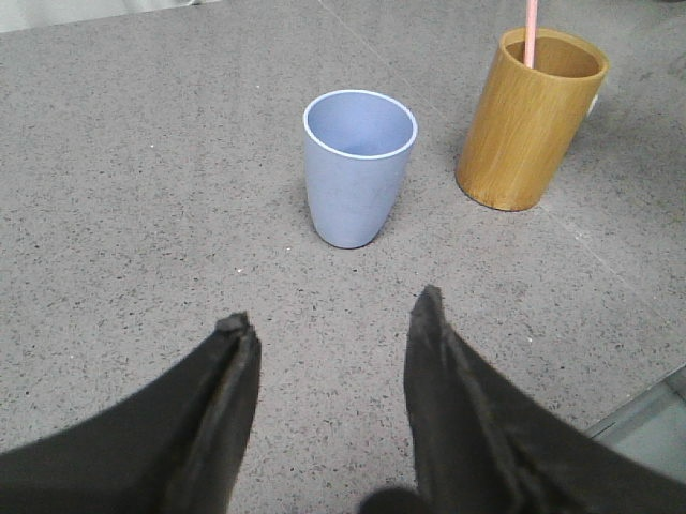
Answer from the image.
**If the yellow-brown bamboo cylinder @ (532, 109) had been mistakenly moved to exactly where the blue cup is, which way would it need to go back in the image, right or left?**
right

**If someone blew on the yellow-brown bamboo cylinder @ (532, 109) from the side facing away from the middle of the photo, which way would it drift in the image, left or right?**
left

